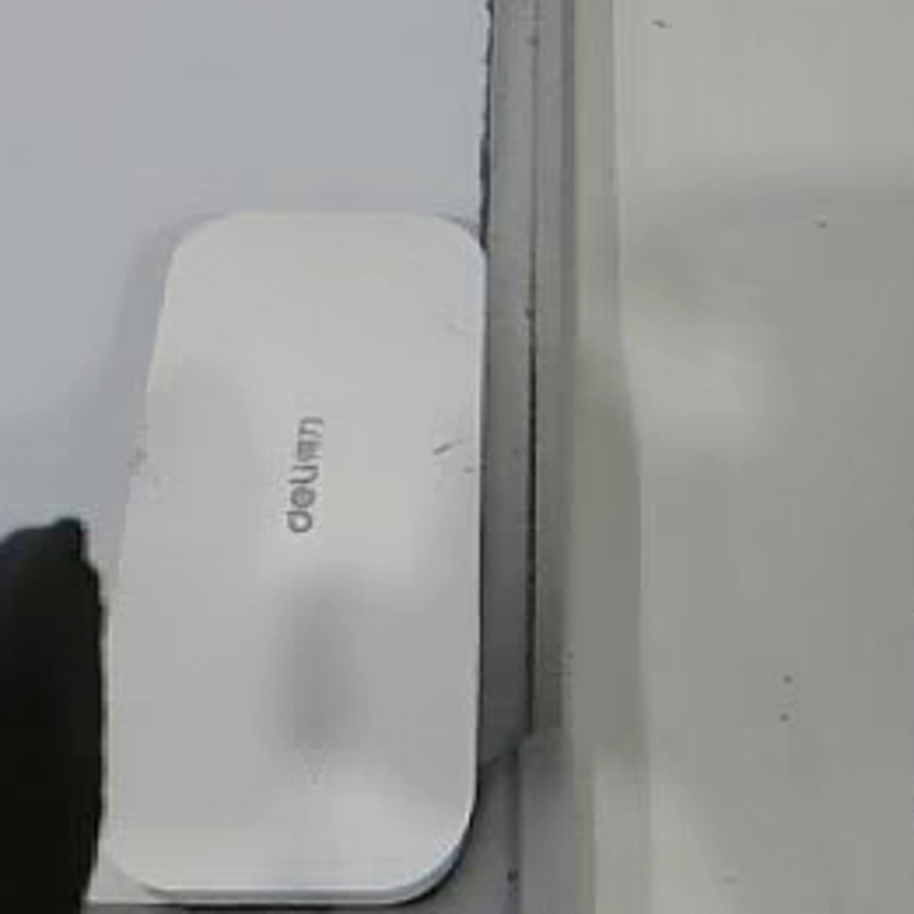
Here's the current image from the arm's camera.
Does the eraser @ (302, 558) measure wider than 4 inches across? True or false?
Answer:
false
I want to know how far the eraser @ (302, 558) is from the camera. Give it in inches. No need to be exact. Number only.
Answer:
12
